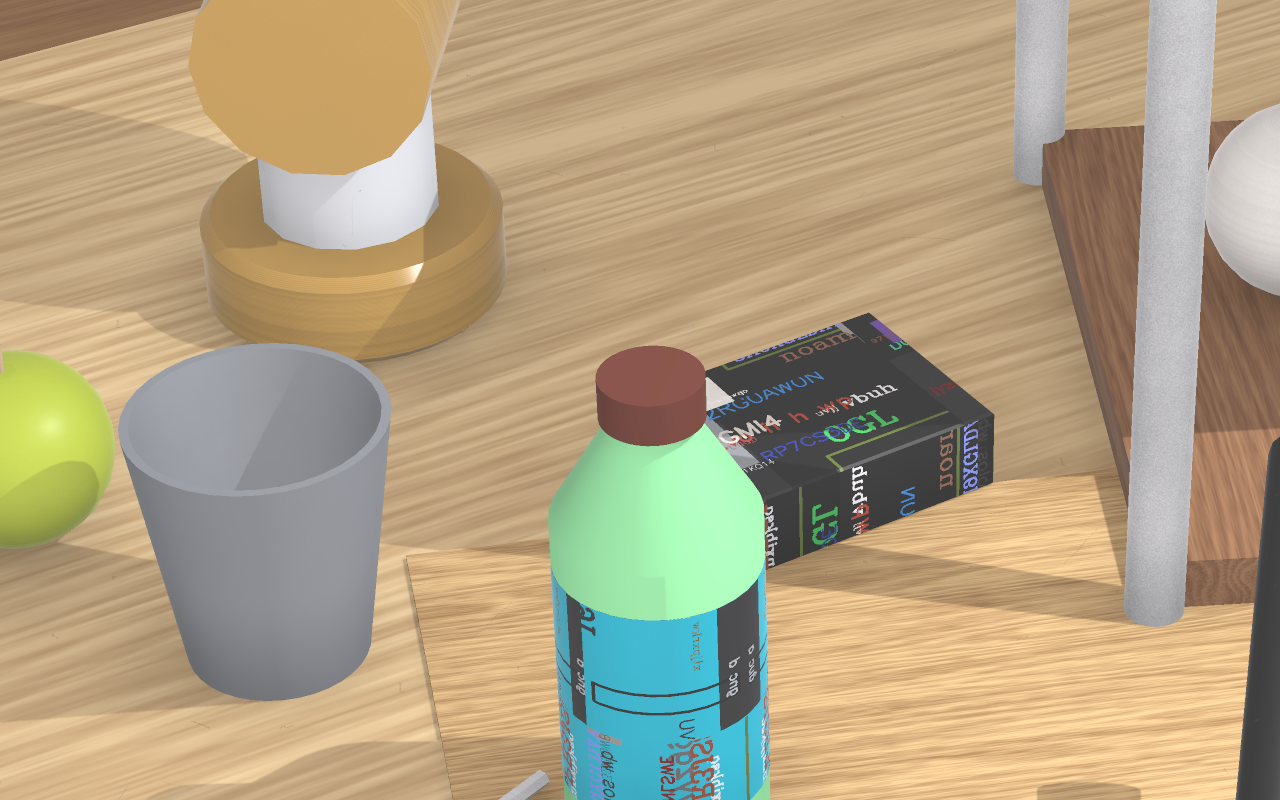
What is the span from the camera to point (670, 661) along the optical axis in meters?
1.071

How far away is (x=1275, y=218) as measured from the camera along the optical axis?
1280 millimetres

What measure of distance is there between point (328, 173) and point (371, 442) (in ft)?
0.595

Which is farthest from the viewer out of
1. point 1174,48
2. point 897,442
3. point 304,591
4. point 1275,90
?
point 1275,90

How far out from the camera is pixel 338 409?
1.195 meters

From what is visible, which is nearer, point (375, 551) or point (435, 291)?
point (375, 551)

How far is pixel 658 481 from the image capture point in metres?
1.053

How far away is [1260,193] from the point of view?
4.206 feet

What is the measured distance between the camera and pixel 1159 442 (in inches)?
45.73

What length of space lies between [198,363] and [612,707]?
19.3cm

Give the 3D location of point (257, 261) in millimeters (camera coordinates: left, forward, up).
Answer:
(132, 1334, 48)

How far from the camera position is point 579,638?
1079 mm

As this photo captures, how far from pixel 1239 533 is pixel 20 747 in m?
0.381

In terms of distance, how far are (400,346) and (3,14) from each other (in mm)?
1827

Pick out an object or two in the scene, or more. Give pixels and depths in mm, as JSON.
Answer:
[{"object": "cup", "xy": [268, 551], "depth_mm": 1145}, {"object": "box", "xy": [846, 434], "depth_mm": 1243}]

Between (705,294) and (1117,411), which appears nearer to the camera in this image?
(1117,411)

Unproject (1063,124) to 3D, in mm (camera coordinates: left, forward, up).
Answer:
(-154, 1414, 100)

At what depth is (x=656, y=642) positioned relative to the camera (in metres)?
1.068
